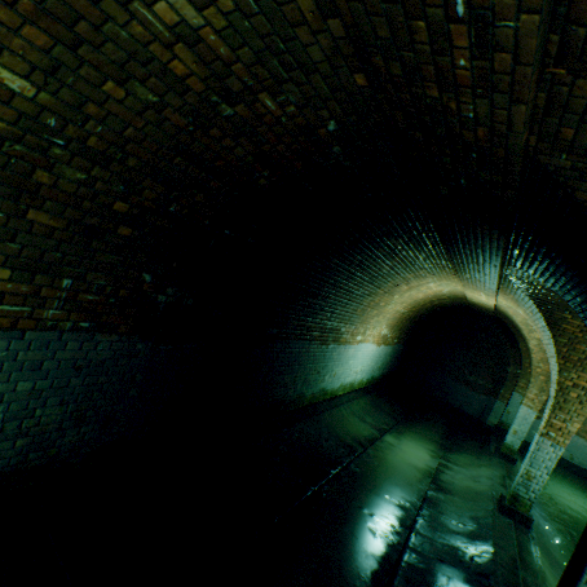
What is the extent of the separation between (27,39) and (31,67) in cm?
15

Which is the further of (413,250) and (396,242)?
(413,250)

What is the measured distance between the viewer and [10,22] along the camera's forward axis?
79.1 inches

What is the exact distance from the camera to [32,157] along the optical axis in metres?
2.59

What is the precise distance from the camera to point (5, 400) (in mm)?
3217

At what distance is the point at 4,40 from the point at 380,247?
5.64 meters

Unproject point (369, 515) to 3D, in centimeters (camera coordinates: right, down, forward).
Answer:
(137, 402, 716)

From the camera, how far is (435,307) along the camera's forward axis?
634 inches

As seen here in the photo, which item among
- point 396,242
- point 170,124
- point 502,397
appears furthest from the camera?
point 502,397

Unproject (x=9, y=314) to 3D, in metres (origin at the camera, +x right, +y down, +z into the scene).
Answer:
(-2.08, 0.17, 3.00)

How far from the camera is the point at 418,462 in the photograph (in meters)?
10.9

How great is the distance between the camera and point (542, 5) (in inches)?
61.3

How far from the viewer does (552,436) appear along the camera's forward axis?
816cm

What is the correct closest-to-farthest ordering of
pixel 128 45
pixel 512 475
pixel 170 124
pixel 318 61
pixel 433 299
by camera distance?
pixel 128 45
pixel 318 61
pixel 170 124
pixel 512 475
pixel 433 299

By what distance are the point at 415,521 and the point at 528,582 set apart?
187cm

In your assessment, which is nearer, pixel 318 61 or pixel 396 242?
pixel 318 61

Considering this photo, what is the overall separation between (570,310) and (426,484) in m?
5.16

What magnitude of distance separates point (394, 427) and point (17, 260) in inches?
500

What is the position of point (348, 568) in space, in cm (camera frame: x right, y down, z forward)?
(78, 386, 551)

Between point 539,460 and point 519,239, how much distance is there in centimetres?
579

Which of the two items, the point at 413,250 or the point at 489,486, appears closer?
the point at 413,250

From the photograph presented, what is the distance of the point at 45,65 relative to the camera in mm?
2240

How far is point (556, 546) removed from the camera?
8532mm
